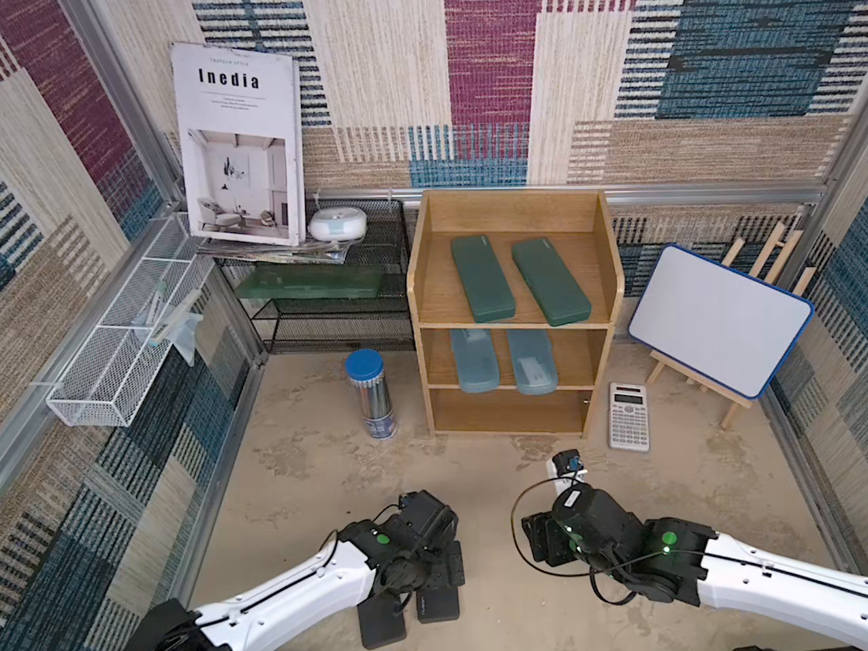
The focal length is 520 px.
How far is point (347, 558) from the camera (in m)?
0.572
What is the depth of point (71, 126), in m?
0.722
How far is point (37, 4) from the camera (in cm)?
67.3
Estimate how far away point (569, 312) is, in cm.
80.6
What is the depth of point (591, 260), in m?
0.921
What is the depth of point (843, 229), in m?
0.948
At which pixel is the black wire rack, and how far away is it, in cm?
(280, 324), 118.6 cm
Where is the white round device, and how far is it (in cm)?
(335, 223), 89.0 cm
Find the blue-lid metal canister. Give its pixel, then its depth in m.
(364, 368), 0.920 m
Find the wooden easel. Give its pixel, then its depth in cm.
(801, 279), 91.0 cm
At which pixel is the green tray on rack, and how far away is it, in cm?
(264, 279), 101.2 cm
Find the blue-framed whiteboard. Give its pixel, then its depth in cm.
(741, 329), 94.4 cm
